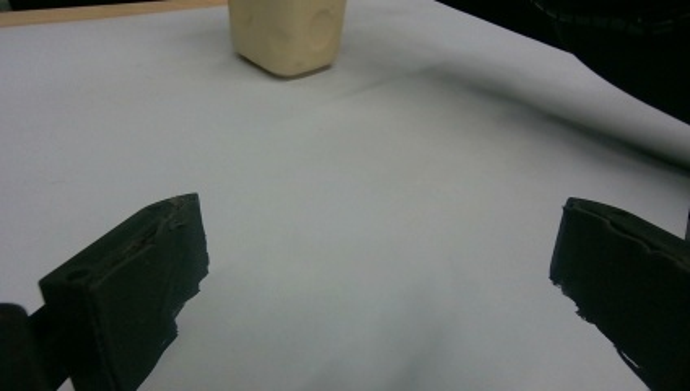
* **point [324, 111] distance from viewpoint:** 282 mm
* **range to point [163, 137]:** 225 mm
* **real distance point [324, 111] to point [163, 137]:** 119 mm
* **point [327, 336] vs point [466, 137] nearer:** point [327, 336]
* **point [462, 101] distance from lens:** 342 mm
